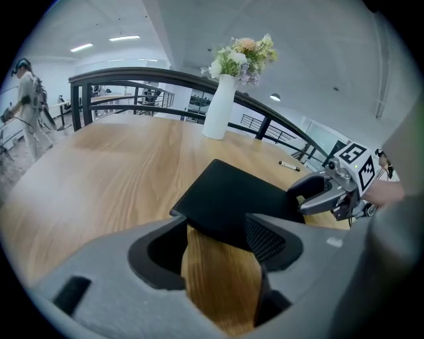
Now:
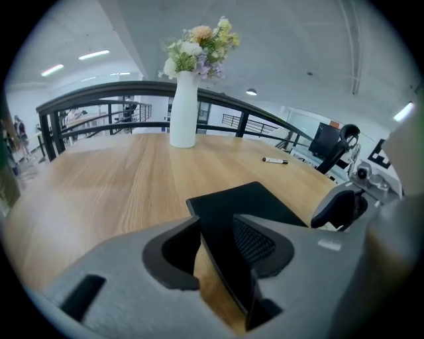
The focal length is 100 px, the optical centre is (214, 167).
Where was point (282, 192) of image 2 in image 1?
hidden
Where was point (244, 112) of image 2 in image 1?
[267, 117]
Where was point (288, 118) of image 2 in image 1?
[307, 130]
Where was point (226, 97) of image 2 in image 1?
[254, 101]
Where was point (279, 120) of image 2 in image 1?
[299, 130]
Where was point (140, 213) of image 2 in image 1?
[188, 180]
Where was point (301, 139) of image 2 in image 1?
[317, 153]
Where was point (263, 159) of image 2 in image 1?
[279, 162]
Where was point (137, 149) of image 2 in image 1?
[174, 133]
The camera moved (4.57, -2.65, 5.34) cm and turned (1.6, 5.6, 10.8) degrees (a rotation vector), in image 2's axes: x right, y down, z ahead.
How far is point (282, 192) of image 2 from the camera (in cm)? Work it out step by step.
Match in image 1: hidden, so can't triangulate
Depth ≈ 21.5 cm
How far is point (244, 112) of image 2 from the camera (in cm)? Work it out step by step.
Match in image 1: (267, 117)
Lens distortion: too large to triangulate
Depth ≈ 73.6 cm
